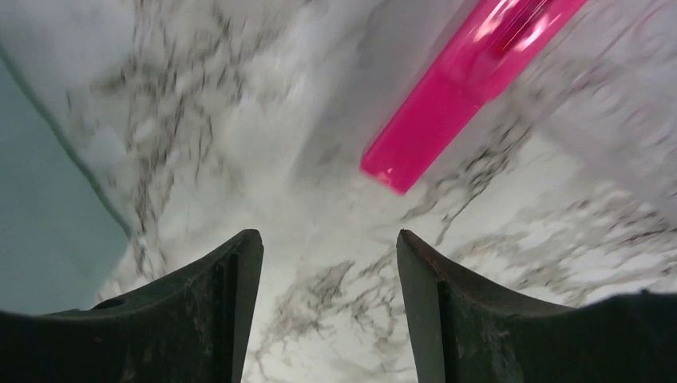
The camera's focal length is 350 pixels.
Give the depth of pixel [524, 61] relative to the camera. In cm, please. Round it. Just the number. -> 12
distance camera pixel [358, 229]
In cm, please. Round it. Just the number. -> 18
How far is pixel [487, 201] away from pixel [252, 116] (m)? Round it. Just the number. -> 0.12
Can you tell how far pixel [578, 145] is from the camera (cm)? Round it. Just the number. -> 14
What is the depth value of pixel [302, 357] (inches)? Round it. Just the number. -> 10
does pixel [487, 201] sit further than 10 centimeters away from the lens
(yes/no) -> yes
